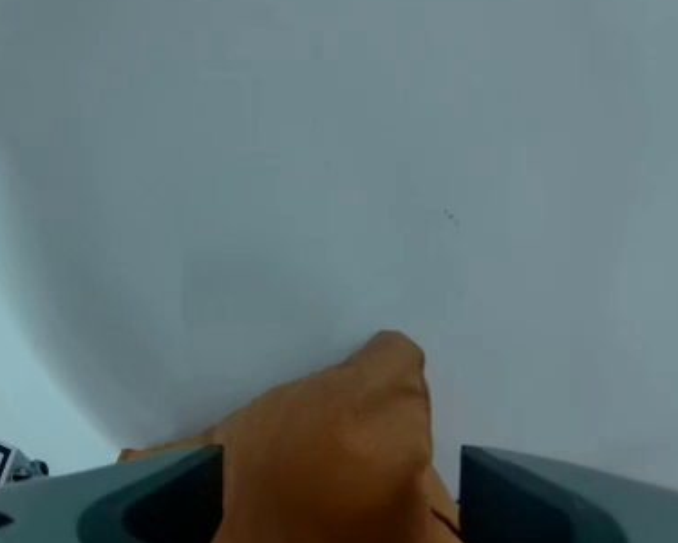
Query: Let me know the depth of the point at (523, 140). Give it in inches.
Result: 3.6
Query: Let me know the depth of the point at (434, 238). Give it in inches.
Result: 4.4
Query: Let me know the depth of the point at (254, 319). Give it in inches.
Result: 5.8
Query: Let me know the depth of the point at (517, 263). Give it in inches.
Result: 4.3
Query: Let me know the depth of the point at (525, 294). Give it in inches.
Result: 4.4
